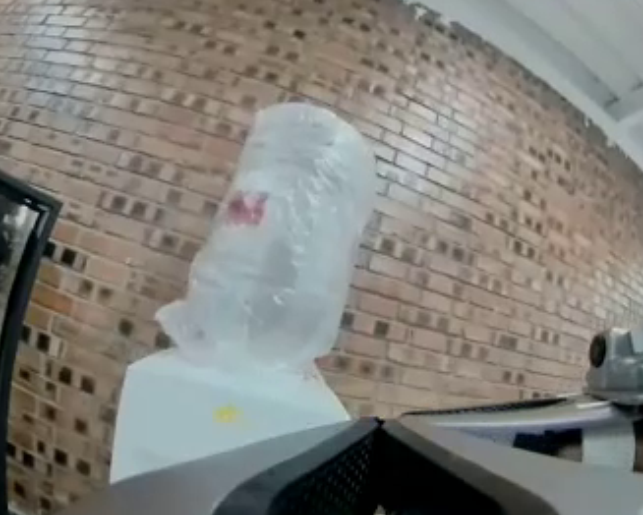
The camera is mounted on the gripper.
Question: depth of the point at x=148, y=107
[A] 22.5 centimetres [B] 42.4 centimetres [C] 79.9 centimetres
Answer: [C] 79.9 centimetres

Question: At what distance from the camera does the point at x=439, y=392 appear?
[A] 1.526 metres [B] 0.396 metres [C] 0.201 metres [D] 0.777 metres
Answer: [D] 0.777 metres

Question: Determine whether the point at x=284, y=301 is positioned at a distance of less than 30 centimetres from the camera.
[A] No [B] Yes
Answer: [A] No

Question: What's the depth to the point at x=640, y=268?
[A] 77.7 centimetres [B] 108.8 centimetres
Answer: [B] 108.8 centimetres

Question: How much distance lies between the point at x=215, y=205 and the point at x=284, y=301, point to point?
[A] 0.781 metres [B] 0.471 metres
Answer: [B] 0.471 metres

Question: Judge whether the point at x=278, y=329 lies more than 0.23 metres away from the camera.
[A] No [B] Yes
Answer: [B] Yes

